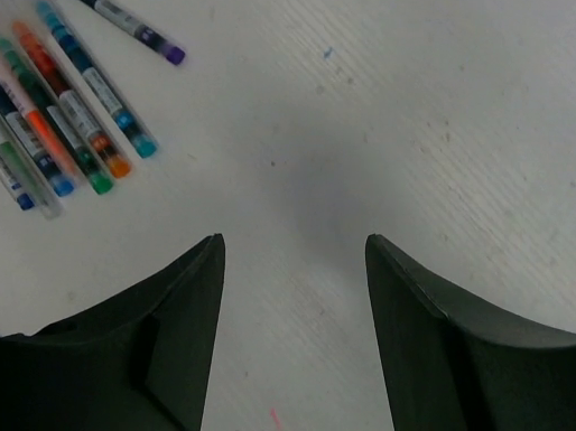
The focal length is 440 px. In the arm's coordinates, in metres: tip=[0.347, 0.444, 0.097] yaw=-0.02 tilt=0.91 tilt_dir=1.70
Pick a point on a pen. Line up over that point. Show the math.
Pen: at (9, 83)
Spot straight below the gripper: (325, 207)
Offset right in the image ≈ -0.186 m
Offset up in the image ≈ 0.071 m
Image right, in the arm's axes = (cos(yaw), sin(yaw)) = (cos(-0.02), sin(-0.02)) = (1.000, -0.020)
Image up, in the arm's axes = (-sin(yaw), cos(yaw)) = (0.020, 1.000)
Move = offset right * image right + offset up * image up = -0.186 * (1.000, -0.020) + 0.071 * (0.020, 1.000) = (-0.185, 0.075) m
New position = tip + move = (0.347, 0.444) + (-0.185, 0.075) = (0.162, 0.519) m
Length of the move = sqrt((-0.185)^2 + 0.075^2) = 0.200 m
Lined up already (within 0.02 m)? 0.200 >= 0.02, so no
